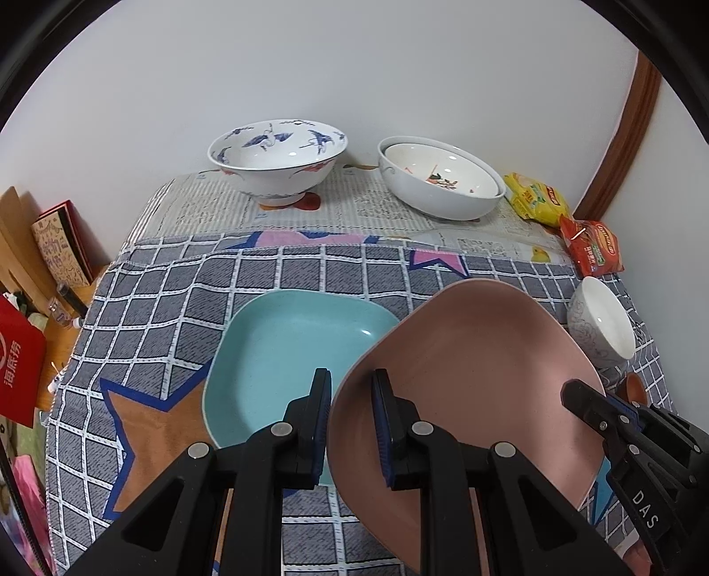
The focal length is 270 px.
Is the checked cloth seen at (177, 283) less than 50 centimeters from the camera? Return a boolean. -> true
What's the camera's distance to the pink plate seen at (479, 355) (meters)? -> 0.142 meters
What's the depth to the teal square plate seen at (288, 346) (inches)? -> 8.4 inches
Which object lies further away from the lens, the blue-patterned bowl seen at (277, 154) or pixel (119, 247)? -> pixel (119, 247)
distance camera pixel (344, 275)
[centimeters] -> 26.5 centimeters
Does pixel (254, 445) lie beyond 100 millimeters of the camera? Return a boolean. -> false
